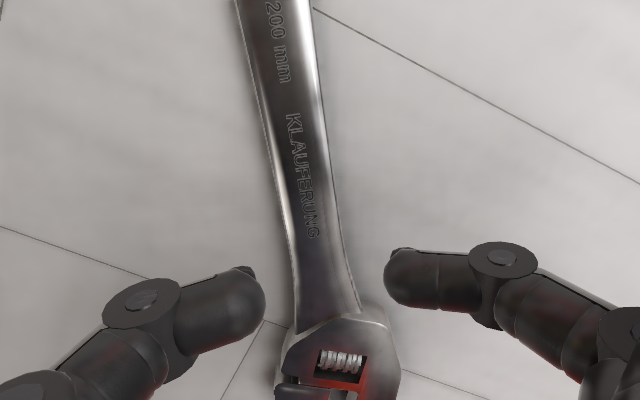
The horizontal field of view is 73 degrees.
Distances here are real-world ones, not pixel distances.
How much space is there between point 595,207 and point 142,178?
0.169 meters

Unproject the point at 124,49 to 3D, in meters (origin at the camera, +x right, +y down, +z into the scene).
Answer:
(-0.061, -0.047, 0.135)

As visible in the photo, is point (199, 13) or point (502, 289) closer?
point (502, 289)

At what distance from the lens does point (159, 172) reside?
153 mm

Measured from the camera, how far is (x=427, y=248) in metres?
0.170

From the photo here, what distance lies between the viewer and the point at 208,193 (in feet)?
0.515

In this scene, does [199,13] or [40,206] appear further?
[40,206]

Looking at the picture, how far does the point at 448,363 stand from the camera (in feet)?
0.648

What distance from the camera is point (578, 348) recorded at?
84 mm

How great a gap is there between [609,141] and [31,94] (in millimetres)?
197

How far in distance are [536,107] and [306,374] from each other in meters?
0.134

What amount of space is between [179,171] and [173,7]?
5.3 centimetres

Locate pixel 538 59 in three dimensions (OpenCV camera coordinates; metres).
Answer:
(0.071, -0.046, 0.140)

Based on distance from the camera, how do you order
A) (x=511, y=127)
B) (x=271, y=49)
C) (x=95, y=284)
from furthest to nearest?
(x=95, y=284)
(x=511, y=127)
(x=271, y=49)

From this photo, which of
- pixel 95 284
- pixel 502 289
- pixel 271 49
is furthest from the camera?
pixel 95 284

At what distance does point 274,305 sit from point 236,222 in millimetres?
41

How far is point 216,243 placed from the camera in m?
0.166

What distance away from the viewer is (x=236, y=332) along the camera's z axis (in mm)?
110

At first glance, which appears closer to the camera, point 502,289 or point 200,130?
point 502,289

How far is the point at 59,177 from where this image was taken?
6.01 inches

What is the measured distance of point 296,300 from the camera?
0.168 m

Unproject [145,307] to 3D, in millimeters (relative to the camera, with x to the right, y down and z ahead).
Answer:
(-42, 26, 105)

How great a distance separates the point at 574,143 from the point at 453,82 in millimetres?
51
